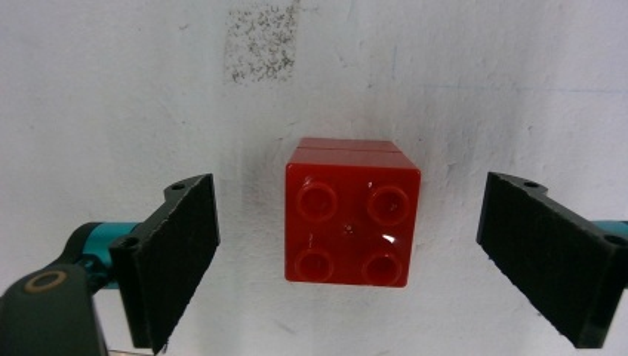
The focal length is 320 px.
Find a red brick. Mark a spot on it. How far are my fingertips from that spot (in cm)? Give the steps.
Where the fingertips would meet: pixel (338, 196), depth ≈ 11.2 cm
Red brick: pixel (353, 215), depth ≈ 7.7 cm
Forward = object depth - fingertip depth = 7.7 - 11.2 = -3.5 cm
Right of the fingertips ≈ 0.1 cm
Down from the fingertips ≈ 0.3 cm
Distance = sqrt(forward^2 + right^2 + down^2) = sqrt((-3.5)^2 + 0.1^2 + 0.3^2) = 3.5 cm
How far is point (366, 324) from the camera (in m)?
0.13
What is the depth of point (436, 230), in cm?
12.1
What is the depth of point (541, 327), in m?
0.13
